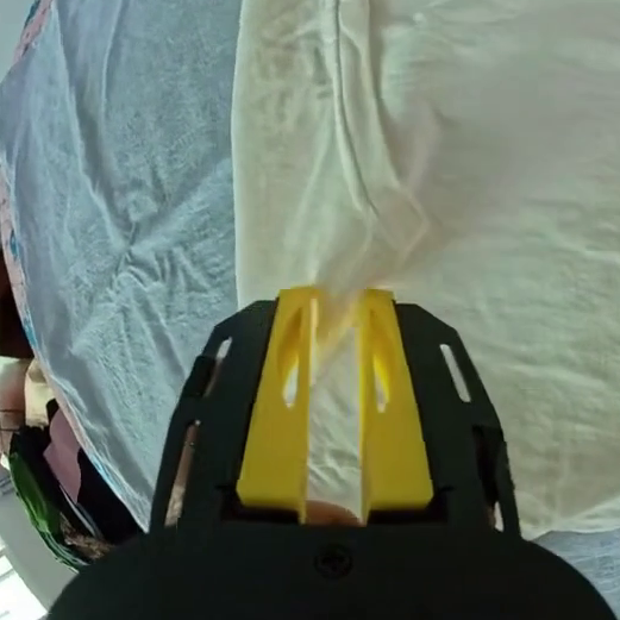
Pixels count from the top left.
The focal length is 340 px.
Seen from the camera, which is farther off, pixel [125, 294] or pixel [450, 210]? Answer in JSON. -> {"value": "pixel [125, 294]"}
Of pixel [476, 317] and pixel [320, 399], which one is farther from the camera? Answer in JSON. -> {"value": "pixel [320, 399]"}
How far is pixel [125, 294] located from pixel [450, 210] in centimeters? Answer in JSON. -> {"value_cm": 36.7}
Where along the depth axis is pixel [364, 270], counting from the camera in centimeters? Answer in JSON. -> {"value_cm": 22.8}
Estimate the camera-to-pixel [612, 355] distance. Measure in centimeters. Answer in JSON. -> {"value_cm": 16.0}
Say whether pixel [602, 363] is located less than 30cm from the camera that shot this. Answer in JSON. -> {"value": true}
